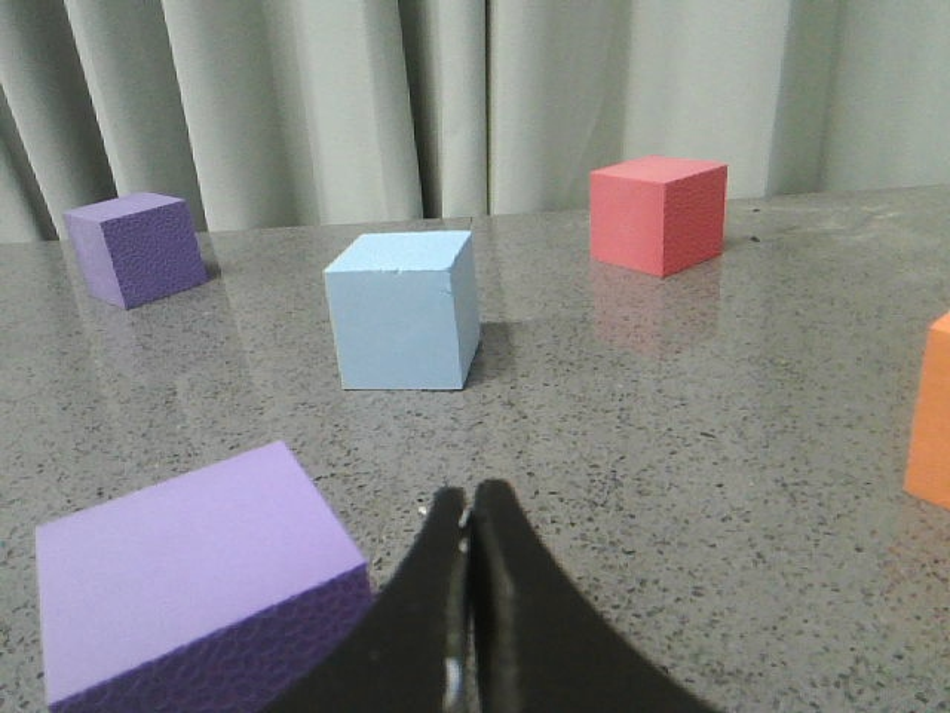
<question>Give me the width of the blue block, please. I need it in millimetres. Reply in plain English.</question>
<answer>The blue block: about 76 millimeters.</answer>
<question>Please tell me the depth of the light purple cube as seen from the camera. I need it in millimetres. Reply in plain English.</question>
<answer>It's 155 millimeters away.</answer>
